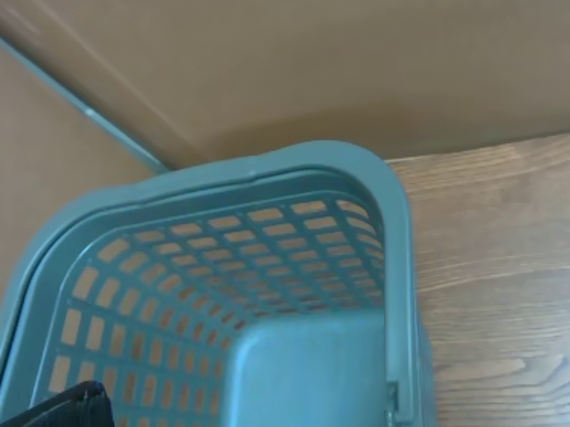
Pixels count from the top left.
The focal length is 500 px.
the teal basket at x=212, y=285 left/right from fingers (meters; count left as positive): +0.147
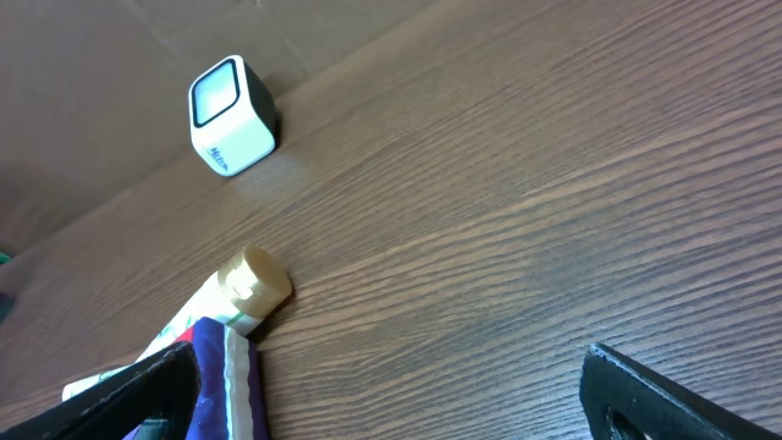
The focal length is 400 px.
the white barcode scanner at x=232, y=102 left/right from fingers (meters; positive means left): +0.182
